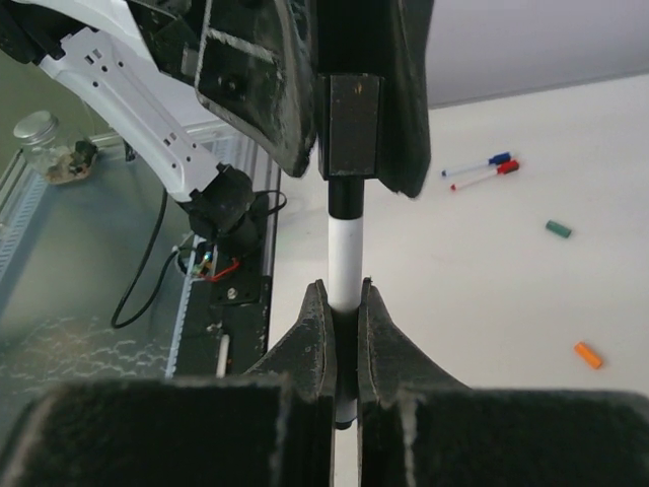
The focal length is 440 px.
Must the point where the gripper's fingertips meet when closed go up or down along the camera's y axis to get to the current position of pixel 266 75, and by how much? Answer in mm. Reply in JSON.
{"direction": "up", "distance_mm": 68}

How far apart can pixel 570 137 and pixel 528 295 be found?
289mm

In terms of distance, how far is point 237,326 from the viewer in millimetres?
590

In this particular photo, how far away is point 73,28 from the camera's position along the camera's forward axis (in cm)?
42.6

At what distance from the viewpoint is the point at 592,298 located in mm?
497

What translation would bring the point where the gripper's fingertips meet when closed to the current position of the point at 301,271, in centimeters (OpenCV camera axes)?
(-4.0, 2.2, 47.1)

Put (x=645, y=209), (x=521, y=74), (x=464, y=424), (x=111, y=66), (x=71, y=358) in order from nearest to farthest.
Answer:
(x=464, y=424) < (x=111, y=66) < (x=645, y=209) < (x=71, y=358) < (x=521, y=74)

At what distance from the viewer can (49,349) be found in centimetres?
64.0

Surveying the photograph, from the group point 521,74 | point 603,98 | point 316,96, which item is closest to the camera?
point 316,96

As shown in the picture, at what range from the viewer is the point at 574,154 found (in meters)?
0.62

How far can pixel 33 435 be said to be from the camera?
0.03 meters

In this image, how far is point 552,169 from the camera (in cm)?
61.8

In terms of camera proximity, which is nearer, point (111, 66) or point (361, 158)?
point (361, 158)

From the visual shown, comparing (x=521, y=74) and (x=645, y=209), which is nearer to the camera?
(x=645, y=209)

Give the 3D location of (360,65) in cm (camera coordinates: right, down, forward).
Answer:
(0.9, -4.3, 10.6)

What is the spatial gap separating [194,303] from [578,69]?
76.5 centimetres

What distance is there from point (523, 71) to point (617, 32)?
0.505ft

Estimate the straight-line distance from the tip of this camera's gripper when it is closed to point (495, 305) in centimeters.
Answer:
42.8

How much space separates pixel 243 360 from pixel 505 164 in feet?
1.50

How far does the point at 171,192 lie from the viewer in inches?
20.95

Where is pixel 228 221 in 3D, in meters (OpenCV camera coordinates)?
(-0.120, -0.027, 0.561)

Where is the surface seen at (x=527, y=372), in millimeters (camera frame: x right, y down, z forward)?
(225, 143, 468)

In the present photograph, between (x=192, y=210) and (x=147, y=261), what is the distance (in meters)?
0.20

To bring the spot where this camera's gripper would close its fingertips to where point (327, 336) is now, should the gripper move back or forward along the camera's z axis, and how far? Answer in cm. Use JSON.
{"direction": "back", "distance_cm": 5.1}

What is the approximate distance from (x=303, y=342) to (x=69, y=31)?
462 mm

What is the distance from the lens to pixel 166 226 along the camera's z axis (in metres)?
0.72

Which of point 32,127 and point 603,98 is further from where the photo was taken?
point 32,127
